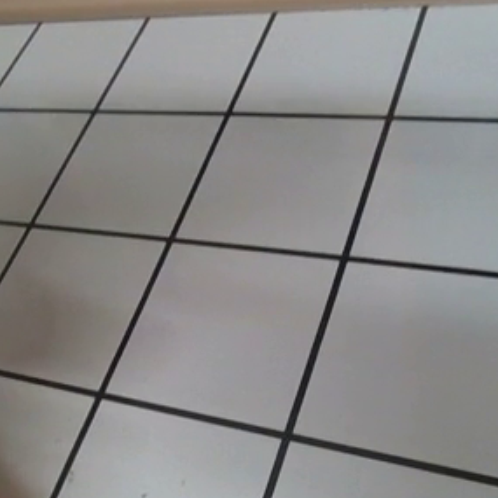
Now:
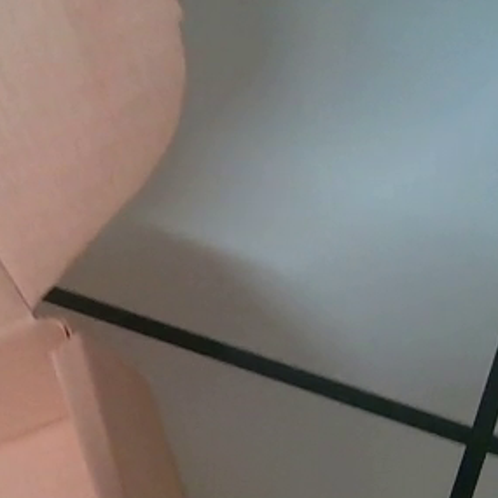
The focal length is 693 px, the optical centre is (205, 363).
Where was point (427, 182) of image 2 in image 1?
[482, 372]
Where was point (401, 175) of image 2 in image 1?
[468, 369]
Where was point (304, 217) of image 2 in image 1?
[423, 392]
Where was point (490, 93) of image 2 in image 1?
out of view
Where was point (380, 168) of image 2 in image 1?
[457, 367]
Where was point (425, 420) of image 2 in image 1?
out of view
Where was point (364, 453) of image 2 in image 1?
out of view
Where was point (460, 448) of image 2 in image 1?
out of view
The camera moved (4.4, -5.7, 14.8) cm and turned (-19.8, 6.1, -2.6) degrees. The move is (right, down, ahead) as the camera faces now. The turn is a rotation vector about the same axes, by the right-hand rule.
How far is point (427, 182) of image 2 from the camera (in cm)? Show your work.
Match in image 1: (482, 372)
Lens distortion: small
Without the rotation = (482, 372) rotated by (19.8, -6.1, 2.6) degrees = (416, 139)
Shift in y = 139 − 182 = -43 px
Pixels from centre = 139 − 363 = -224 px
Depth = (focal length × move down − pixels from centre × move ahead) / shift = (693 × (-5.7) − (-224) × 14.8) / (-43) = (-3950.1 − (-3315.2)) / (-43) = -634.9 / (-43) = 14.8 cm
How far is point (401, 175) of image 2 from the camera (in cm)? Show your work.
Match in image 1: (468, 369)
Lens distortion: small
Without the rotation = (468, 369) rotated by (19.8, -6.1, 2.6) degrees = (403, 135)
Shift in y = 135 − 175 = -40 px
Pixels from centre = 135 − 363 = -228 px
Depth = (focal length × move down − pixels from centre × move ahead) / shift = (693 × (-5.7) − (-228) × 14.8) / (-40) = (-3950.1 − (-3374.4)) / (-40) = -575.7 / (-40) = 14.4 cm
